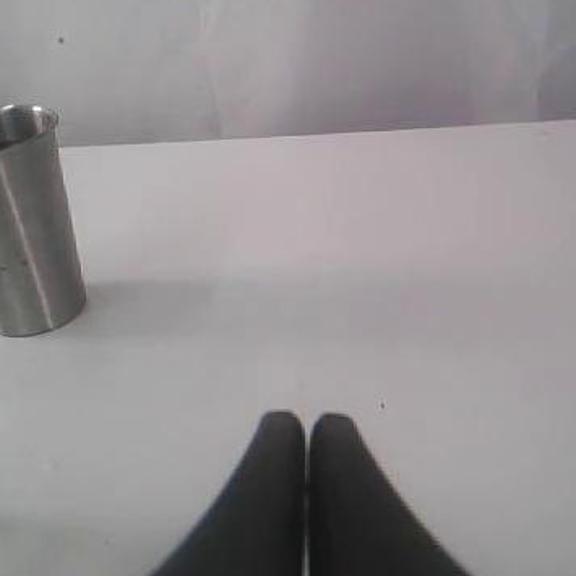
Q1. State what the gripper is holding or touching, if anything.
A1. Nothing.

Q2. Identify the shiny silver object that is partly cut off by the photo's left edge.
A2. It is a metal tumbler.

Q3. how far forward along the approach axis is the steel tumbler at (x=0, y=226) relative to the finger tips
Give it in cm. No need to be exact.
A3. 28 cm

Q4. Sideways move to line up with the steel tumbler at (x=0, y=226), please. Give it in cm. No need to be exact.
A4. Left: 14 cm

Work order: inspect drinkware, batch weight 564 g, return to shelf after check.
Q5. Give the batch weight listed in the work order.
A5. The batch weight listed is 564 g.

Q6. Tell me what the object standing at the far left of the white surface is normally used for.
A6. It is normally used for holding a drink.

